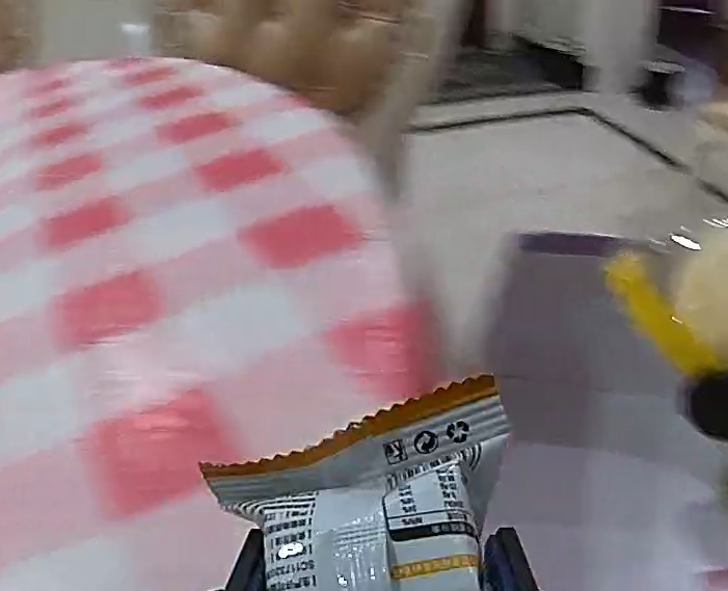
What's the straight distance from the surface at <328, 370> over to the surface at <87, 254>? Roughly is fine. Answer in a sentence.
=> distance from the surface at <328, 370> to the surface at <87, 254> is roughly 188 mm
What's the straight distance from the surface at <133, 221> over to the surface at <725, 90>? Roughly is fine. Answer in a sentence.
=> distance from the surface at <133, 221> to the surface at <725, 90> is roughly 3662 mm
What's the straight distance from the surface at <43, 71> over to the surface at <223, 399>? Roughly is fine. Answer in a sentence.
=> distance from the surface at <43, 71> to the surface at <223, 399> is roughly 776 mm
Which is at a greater distance from the camera, the surface at <725, 90> or the surface at <87, 254>? Answer in a sentence.
=> Of the surface at <725, 90> and the surface at <87, 254>, the one farther from the camera is the surface at <725, 90>.
Looking at this photo, what's the depth of the surface at <223, 399>? Roughly is fine. Answer in a sentence.
=> Relative to the camera, the surface at <223, 399> sits at a depth of 259 mm.
What's the z-distance of the surface at <133, 221> from the camera? Roughly is fine. Answer in a sentence.
=> The surface at <133, 221> appears at a camera distance of 392 mm.
